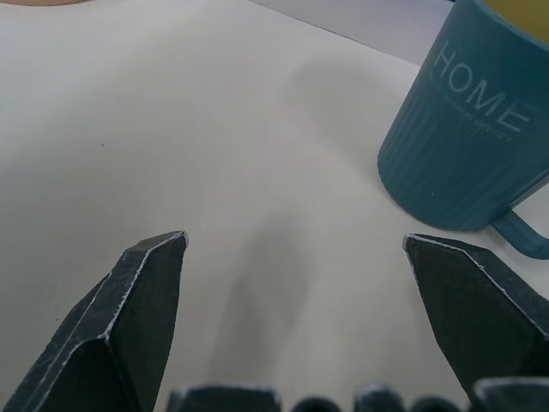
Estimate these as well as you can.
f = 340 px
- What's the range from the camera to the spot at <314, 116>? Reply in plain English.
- Maybe 19.8 cm.
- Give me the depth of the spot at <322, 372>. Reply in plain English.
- Roughly 11.6 cm from the viewpoint.
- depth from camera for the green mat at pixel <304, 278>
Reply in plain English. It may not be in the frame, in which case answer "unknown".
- unknown
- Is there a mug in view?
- Yes
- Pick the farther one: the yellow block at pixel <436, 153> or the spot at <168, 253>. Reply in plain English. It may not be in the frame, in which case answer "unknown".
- unknown
